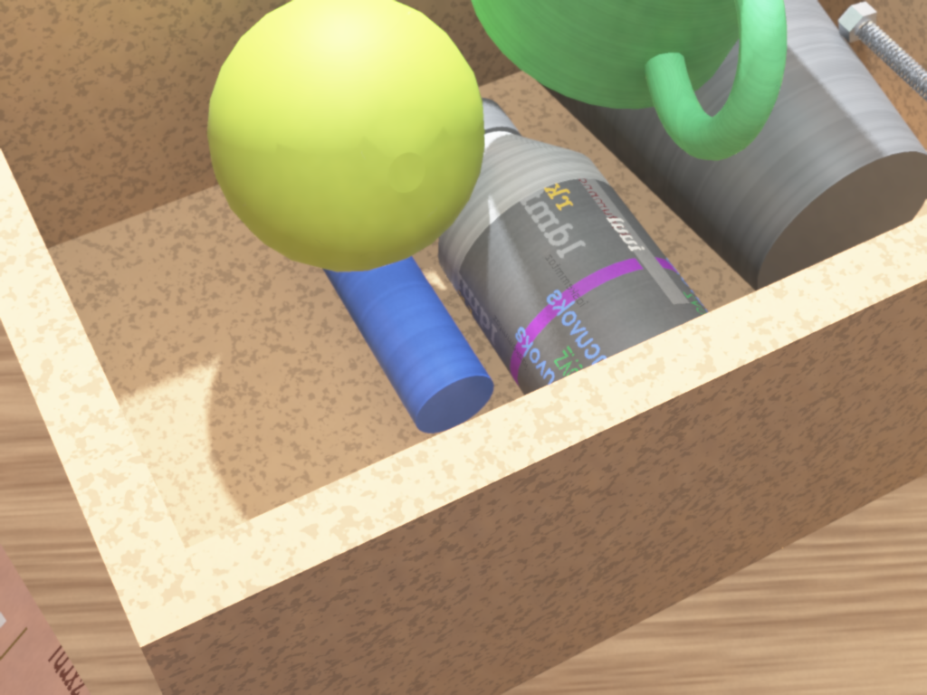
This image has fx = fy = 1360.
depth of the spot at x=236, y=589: 0.230 metres
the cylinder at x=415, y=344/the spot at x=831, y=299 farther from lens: the cylinder at x=415, y=344
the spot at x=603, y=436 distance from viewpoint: 0.251 metres
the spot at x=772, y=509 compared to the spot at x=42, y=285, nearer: the spot at x=42, y=285
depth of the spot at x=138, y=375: 0.392 metres
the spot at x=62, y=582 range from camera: 0.359 metres
